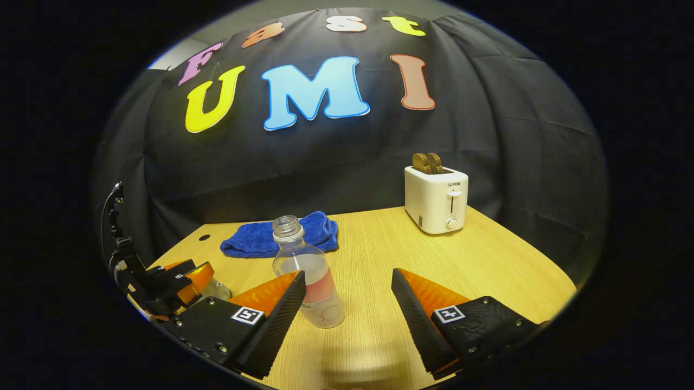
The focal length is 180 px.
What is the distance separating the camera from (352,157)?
1.860ft

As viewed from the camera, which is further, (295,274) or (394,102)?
(394,102)

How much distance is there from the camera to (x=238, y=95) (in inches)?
18.06

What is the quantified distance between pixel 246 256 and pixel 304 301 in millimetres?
322

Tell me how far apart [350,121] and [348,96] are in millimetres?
109

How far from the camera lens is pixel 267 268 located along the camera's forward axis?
331 mm

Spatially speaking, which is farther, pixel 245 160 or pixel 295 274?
pixel 245 160

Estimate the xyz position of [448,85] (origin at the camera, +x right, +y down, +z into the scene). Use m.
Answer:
(0.421, -0.540, 0.478)

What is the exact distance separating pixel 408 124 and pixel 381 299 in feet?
1.948

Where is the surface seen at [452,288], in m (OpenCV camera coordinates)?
(0.174, 0.166, 0.210)

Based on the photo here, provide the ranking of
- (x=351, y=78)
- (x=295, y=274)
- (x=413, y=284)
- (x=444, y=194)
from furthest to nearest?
(x=351, y=78)
(x=444, y=194)
(x=295, y=274)
(x=413, y=284)

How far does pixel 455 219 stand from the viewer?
0.355 m

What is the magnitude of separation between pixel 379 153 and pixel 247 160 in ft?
1.561

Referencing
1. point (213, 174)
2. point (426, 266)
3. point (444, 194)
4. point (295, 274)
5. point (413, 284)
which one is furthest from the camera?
point (213, 174)

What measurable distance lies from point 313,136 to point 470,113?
0.661 m

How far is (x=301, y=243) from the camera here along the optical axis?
0.143 metres

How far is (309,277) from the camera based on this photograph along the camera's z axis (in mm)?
136

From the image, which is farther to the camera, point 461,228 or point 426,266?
point 461,228

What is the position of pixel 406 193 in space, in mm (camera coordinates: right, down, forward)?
(193, -23, 535)

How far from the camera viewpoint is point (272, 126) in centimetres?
51.2

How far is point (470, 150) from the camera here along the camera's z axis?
54.8cm

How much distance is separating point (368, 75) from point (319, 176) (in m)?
0.475

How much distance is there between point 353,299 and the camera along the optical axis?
0.782 ft
